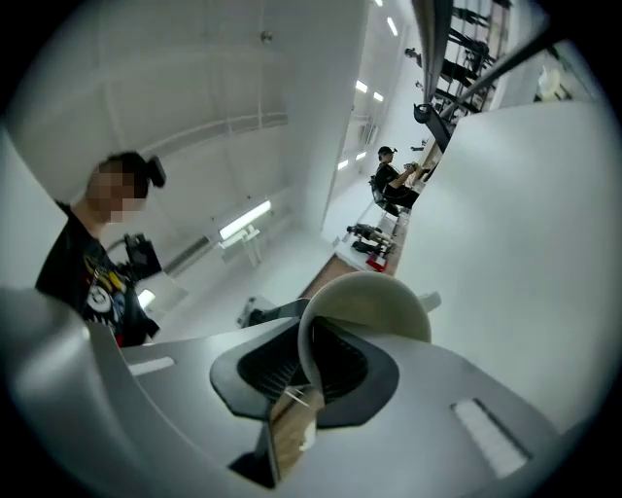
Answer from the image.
Compared with point (335, 139), is point (399, 272) closer to the camera? (yes/no)
Answer:
yes
Report the depth value at point (319, 199). I need it in feet. Round it. Say it as you would aloud.
Answer:
eleven feet
depth of point (354, 235)
I need it in feet. Round it. Say it as you would aloud.
Answer:
fifteen feet
Which lies at the greater depth: point (367, 167) or point (182, 306)?
Answer:
point (367, 167)
Please tell me the depth of point (192, 326) as seen from the camera. I need it in feet. Round it. Say it as you would aloud.
Answer:
eight feet
